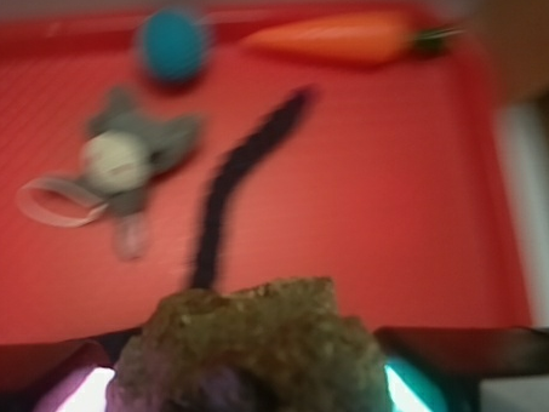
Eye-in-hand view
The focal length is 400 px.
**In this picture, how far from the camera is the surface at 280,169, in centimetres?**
24.5

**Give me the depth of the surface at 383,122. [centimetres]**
26.4

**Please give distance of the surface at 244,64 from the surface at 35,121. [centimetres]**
13.0

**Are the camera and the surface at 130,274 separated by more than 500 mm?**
no

